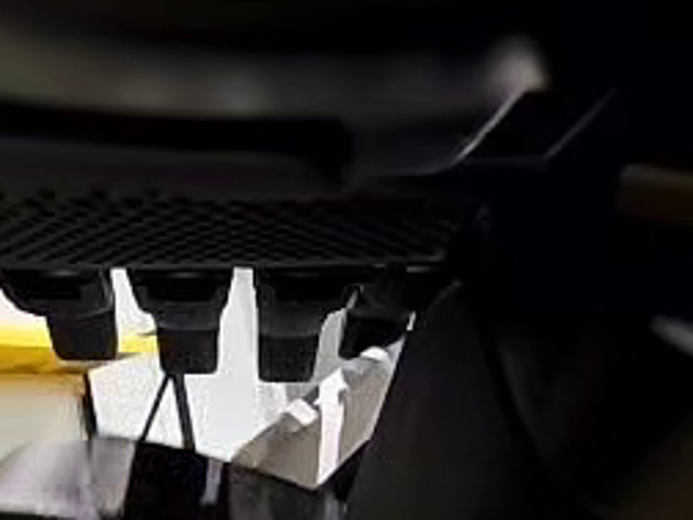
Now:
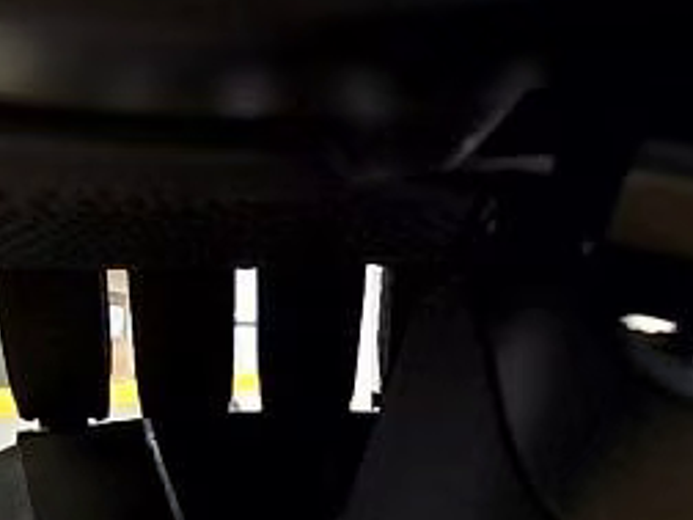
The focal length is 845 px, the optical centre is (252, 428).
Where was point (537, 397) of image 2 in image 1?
on the gripper
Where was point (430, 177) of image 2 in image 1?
on the gripper
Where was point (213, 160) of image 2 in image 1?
on the gripper
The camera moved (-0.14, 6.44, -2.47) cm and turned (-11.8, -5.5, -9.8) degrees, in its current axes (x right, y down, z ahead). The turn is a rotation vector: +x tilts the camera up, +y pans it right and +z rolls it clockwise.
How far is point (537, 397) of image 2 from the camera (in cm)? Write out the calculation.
In image 1: it moves with the camera, so can't triangulate
Depth by eye ≈ 6.0 cm
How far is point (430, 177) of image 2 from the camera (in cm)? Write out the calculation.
In image 1: it moves with the camera, so can't triangulate
Depth by eye ≈ 7.0 cm
